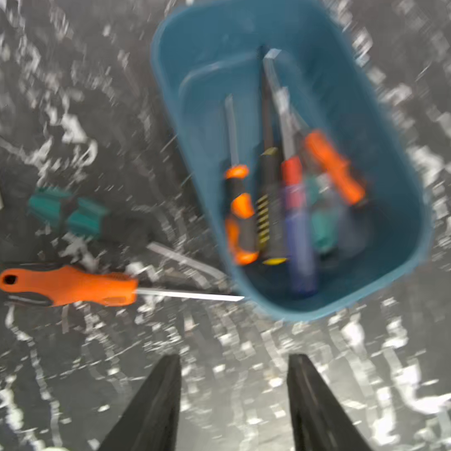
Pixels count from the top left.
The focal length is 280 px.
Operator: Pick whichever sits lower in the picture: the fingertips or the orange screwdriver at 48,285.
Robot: the fingertips
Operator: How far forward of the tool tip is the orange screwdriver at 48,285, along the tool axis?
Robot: approx. 10.4 centimeters
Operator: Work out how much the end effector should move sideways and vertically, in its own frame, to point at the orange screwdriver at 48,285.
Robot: left by 14.2 centimeters / down by 5.5 centimeters
